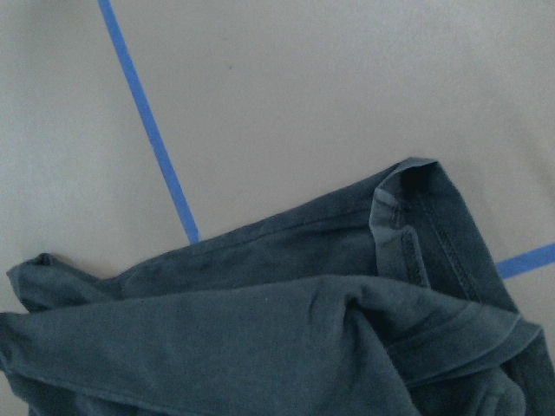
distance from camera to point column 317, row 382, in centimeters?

It's 18.7cm away.

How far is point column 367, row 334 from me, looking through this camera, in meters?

0.198m from the camera.

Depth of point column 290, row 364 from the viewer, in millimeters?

Maybe 193mm.

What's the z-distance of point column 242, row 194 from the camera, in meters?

Maybe 0.266m.

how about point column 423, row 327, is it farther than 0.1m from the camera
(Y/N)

Y

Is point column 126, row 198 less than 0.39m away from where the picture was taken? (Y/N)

Y

